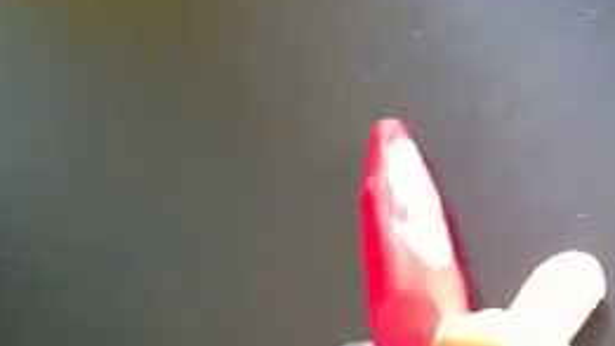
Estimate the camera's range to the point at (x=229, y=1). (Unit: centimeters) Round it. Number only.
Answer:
20
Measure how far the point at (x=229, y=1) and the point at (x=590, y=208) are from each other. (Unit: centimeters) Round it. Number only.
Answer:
10
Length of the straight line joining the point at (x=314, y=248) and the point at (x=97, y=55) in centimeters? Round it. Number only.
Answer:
8
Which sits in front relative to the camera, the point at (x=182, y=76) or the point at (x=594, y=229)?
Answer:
point at (x=594, y=229)
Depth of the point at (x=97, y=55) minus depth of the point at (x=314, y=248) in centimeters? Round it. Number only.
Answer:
5
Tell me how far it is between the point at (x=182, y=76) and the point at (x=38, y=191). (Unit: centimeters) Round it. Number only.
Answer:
4
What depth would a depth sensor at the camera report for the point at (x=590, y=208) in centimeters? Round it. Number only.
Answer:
14
